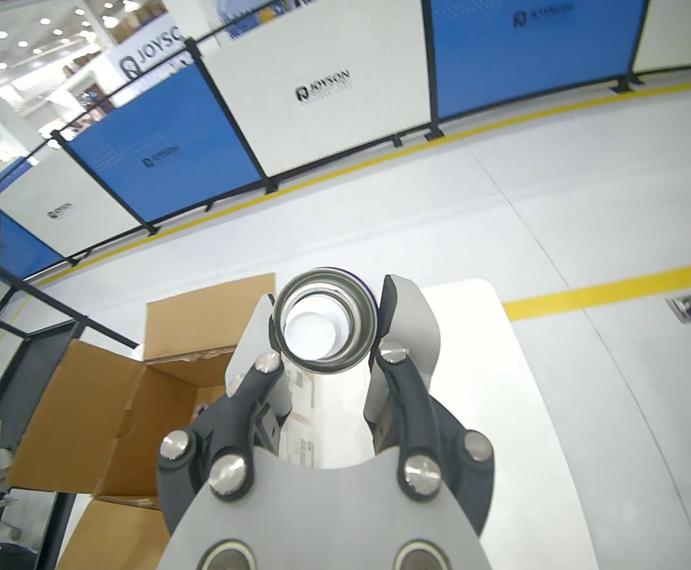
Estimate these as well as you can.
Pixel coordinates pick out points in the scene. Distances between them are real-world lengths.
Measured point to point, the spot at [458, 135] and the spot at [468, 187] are 73 cm apart.
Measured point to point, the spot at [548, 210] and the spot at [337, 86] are 166 cm apart.
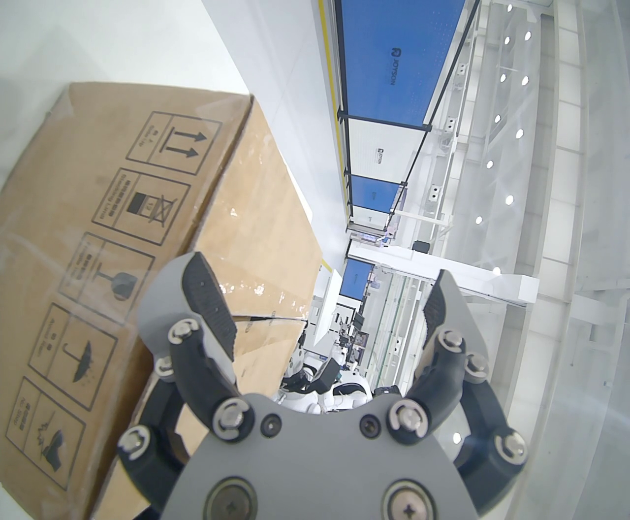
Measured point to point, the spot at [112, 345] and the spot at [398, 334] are 715 cm apart.
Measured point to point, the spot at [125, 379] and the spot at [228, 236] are 8 cm apart.
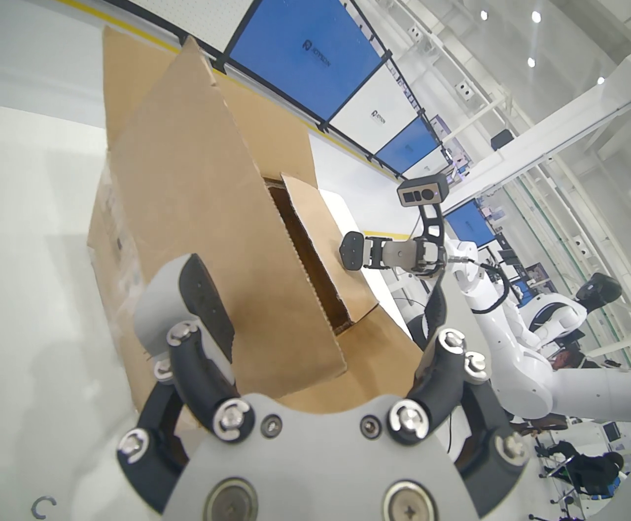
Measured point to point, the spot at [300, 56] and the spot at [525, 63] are 522 cm apart.
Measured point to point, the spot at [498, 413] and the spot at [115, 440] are 33 cm apart.
